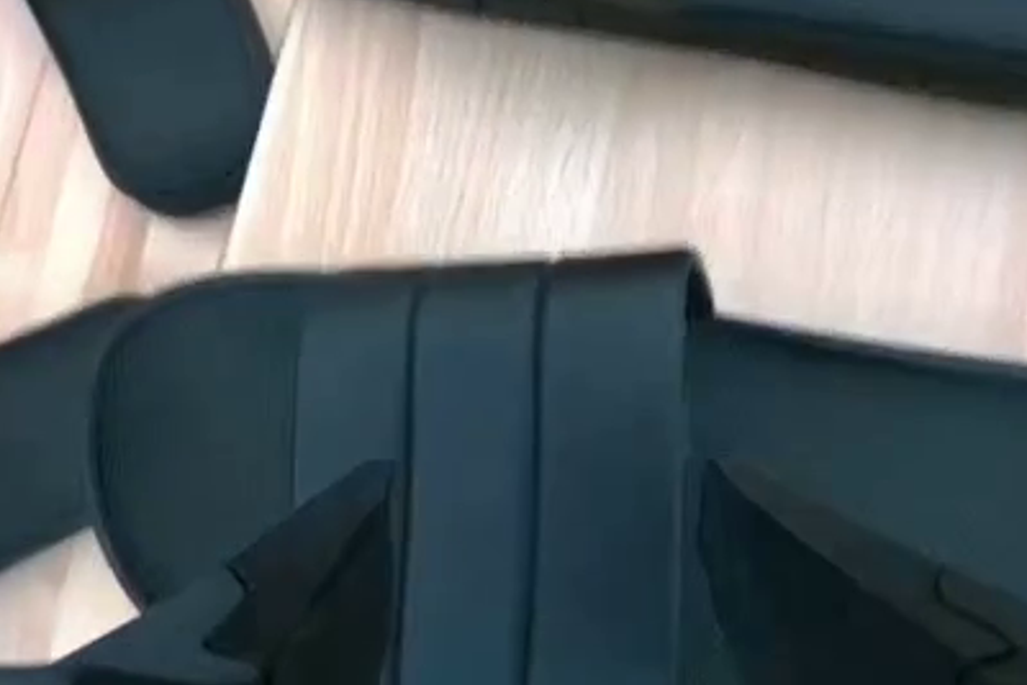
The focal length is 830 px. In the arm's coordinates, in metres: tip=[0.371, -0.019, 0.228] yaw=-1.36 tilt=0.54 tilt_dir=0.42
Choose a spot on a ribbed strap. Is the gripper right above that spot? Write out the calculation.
Ribbed strap: pixel (514, 475)
Where the gripper would land: (551, 486)
Error right in the picture ≈ -0.007 m
Error up in the picture ≈ 0.002 m
Picture right, in the arm's axes = (cos(yaw), sin(yaw)) = (cos(-1.36), sin(-1.36)) = (0.209, -0.978)
Picture up, in the arm's axes = (-sin(yaw), cos(yaw)) = (0.978, 0.209)
Move = error right × picture right + error up × picture up = -0.007 × (0.209, -0.978) + 0.002 × (0.978, 0.209) = (0.000, 0.007) m
Goal = tip + move = (0.371, -0.019) + (0.000, 0.007) = (0.371, -0.012) m
Distance to move = √(0.000² + 0.007²) = 0.007 m
Lined up (within 0.02 m)? 0.007 < 0.02, so yes
